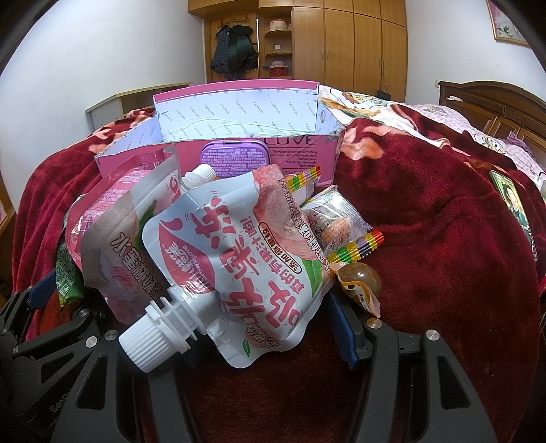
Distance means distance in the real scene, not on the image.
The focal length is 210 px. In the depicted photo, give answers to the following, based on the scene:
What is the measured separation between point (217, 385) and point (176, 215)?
0.226 feet

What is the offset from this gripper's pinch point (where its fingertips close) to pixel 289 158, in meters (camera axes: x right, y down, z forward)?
(0.012, -0.098, 0.044)

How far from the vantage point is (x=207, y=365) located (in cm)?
7.2

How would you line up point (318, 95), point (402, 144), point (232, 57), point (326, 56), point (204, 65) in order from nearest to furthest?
point (402, 144) < point (318, 95) < point (326, 56) < point (232, 57) < point (204, 65)

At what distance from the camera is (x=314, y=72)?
2151 mm

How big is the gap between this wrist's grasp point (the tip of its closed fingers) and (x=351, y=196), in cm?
10.5

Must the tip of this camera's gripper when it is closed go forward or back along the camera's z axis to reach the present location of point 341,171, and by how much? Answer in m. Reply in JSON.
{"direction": "forward", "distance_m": 0.088}

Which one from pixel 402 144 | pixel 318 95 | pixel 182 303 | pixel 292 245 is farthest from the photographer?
pixel 318 95

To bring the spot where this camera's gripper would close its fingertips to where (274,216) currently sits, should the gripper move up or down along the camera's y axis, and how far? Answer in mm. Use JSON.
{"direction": "up", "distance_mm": 42}

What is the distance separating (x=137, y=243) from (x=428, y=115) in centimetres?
121.5

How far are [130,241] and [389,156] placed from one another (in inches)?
10.20

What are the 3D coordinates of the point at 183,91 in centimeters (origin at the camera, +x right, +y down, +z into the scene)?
(-14.7, -22.4, 26.3)

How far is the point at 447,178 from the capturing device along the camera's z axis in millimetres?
141

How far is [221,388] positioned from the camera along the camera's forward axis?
2.51 inches

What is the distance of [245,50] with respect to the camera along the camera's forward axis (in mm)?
2233

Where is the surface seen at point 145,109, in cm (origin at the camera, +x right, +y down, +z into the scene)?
(-46.3, -43.3, 56.3)

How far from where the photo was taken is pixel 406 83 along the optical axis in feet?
6.399

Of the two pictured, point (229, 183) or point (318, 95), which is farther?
point (318, 95)

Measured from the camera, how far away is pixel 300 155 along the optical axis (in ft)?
0.562

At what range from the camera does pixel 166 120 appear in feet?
0.979

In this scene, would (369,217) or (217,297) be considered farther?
(369,217)

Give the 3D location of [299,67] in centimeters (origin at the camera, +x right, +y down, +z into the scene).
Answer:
(33.9, -212.3, 213.4)

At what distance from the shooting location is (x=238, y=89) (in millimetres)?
264

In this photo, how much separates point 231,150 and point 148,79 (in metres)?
2.388

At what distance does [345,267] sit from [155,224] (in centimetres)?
8.7
